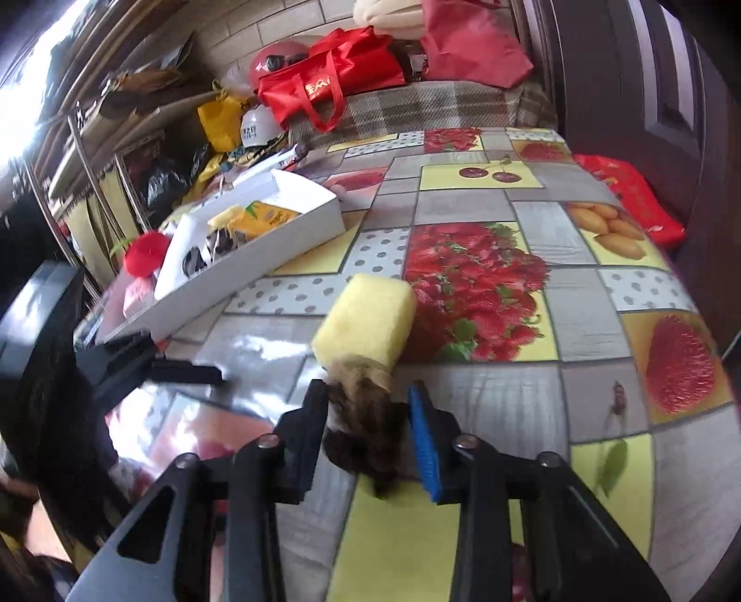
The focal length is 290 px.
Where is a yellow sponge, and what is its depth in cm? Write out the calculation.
Location: (369, 322)
Edges: (326, 316), (409, 333)
Apparent span = sqrt((409 - 326)**2 + (333 - 316)**2) = 85 px
Real span ~ 4.8 cm
Depth = focal length * real span / apparent span = 290 * 4.8 / 85 = 16.4 cm
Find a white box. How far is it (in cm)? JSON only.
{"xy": [320, 222], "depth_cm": 26.7}
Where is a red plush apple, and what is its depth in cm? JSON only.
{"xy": [145, 253], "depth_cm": 25.4}
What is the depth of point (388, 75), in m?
0.551
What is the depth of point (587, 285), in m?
0.163
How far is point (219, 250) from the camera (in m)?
0.227
